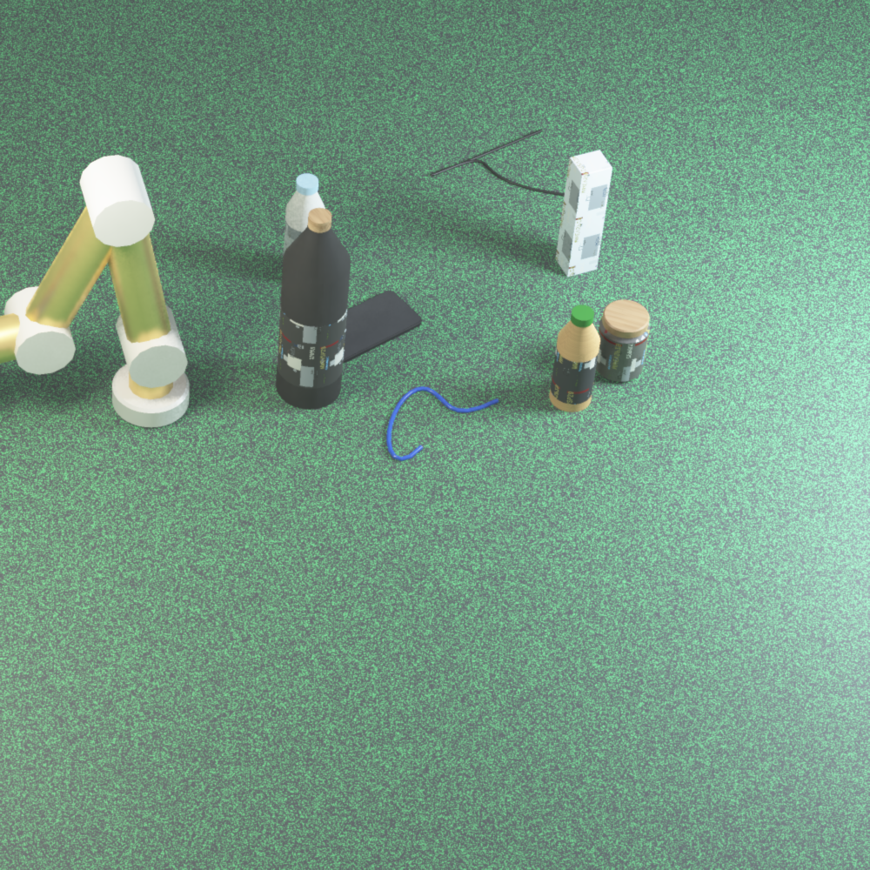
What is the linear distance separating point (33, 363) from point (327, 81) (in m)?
0.832

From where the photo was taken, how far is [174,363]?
13.888 feet

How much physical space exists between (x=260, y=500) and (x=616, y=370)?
0.533 m

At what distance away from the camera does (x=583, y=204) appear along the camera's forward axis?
14.656 ft

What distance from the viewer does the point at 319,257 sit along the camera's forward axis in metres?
4.168

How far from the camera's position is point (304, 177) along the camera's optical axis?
4407 millimetres

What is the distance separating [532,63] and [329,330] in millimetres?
808

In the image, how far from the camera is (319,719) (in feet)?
13.078

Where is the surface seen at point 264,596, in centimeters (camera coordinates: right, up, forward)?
(-21.5, -20.4, 411.6)

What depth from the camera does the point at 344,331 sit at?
428.3 centimetres

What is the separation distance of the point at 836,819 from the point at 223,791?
2.432ft

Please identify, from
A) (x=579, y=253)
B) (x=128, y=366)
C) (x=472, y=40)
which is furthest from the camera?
(x=472, y=40)

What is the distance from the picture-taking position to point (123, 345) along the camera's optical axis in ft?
13.913

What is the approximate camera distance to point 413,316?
14.675 feet

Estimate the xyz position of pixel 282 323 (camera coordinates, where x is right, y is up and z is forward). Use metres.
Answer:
(-0.200, 0.146, 4.266)

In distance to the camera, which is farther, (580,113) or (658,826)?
(580,113)

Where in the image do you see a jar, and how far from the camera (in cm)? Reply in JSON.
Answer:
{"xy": [623, 340], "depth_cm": 436.6}

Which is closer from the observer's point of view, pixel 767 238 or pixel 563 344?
pixel 563 344
